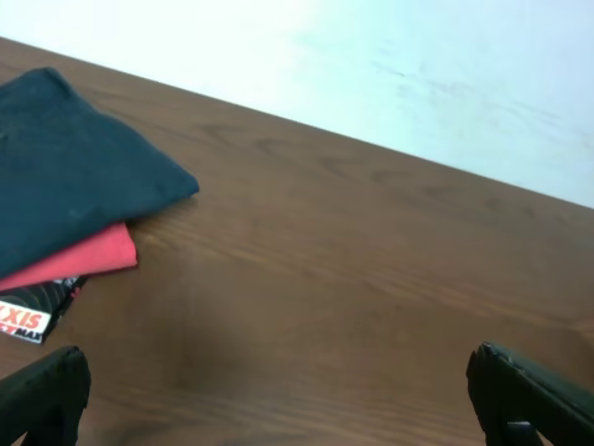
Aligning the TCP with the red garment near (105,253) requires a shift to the left.
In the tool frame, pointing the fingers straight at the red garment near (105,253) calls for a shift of 165 millimetres left and 120 millimetres down.
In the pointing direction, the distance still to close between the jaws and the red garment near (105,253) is 258 millimetres.
